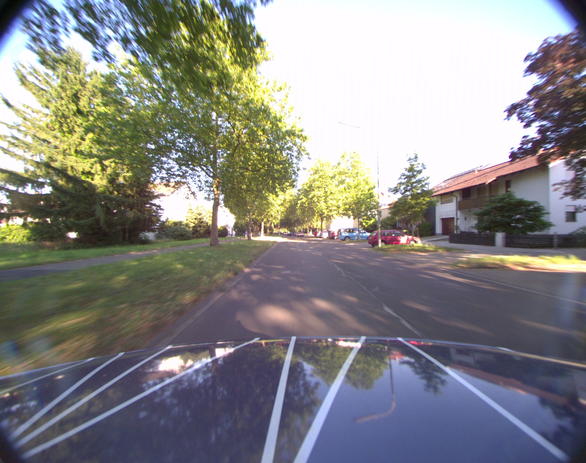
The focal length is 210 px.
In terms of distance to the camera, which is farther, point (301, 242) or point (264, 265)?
point (301, 242)

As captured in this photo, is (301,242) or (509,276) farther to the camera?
(301,242)

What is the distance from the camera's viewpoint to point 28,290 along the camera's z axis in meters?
5.30

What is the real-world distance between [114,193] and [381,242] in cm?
2876

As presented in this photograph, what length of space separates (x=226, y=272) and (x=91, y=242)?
2291cm

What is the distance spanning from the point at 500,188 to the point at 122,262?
30.1 m

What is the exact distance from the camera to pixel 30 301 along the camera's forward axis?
14.3 feet

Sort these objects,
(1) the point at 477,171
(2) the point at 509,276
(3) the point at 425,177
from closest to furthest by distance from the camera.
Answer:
(2) the point at 509,276, (3) the point at 425,177, (1) the point at 477,171

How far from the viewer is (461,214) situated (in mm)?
22470

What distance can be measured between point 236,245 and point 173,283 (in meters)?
14.8

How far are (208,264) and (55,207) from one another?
22.2 meters

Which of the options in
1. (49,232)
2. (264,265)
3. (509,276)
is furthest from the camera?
(49,232)

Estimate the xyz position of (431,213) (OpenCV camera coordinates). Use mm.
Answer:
(18211, -2615, 27239)

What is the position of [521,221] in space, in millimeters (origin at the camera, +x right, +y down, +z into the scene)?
(17435, -917, 15746)

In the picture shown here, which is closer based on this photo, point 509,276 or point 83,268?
point 509,276

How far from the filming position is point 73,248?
64.1 feet

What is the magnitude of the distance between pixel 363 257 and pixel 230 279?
8035 millimetres

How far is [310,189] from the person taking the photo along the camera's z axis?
37.7 m

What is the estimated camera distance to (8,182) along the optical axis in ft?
60.2

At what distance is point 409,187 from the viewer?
14.0 meters

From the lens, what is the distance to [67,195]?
699 inches

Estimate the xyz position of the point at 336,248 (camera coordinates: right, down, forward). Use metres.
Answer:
(3.74, 1.32, 18.18)

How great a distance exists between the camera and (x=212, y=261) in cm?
1022
